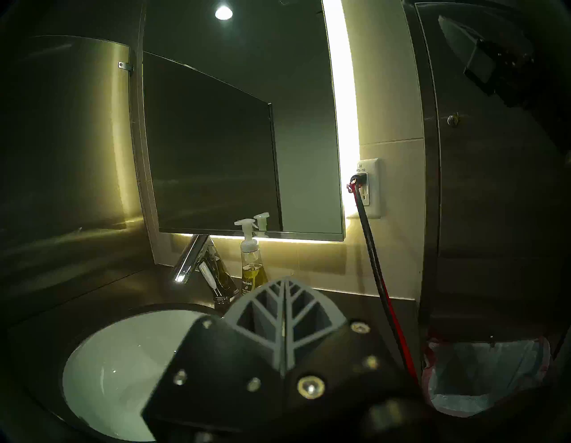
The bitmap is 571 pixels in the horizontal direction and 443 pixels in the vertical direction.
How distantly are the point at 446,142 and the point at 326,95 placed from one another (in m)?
0.237

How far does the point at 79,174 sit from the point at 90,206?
0.369 feet

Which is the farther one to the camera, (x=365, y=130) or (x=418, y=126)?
(x=365, y=130)

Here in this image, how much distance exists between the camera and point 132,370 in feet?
1.413

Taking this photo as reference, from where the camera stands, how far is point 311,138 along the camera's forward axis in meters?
0.416

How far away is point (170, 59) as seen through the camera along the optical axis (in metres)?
0.536

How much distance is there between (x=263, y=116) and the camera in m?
0.450

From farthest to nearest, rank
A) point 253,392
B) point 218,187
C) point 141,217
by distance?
1. point 141,217
2. point 218,187
3. point 253,392

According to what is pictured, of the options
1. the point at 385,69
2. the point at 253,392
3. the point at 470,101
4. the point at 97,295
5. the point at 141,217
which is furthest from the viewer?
the point at 141,217

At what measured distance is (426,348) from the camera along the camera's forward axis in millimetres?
483

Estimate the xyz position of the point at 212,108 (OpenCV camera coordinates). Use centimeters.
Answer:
(-17.7, -27.9, 50.6)

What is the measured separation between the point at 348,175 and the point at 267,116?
0.210 meters

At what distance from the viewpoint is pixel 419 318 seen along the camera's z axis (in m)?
0.448

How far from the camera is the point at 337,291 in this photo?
52.2cm

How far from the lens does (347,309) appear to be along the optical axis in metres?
0.458

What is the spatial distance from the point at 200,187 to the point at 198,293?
30.2cm

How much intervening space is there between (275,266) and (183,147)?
414 millimetres

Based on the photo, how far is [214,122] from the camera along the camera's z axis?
0.510 meters

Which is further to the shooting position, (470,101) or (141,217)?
(141,217)

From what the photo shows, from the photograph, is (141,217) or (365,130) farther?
(141,217)

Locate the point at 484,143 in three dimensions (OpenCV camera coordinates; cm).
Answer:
(35.8, -14.1, 32.5)

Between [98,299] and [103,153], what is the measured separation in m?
0.491

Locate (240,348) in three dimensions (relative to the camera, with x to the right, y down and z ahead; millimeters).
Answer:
(-14, 41, 67)
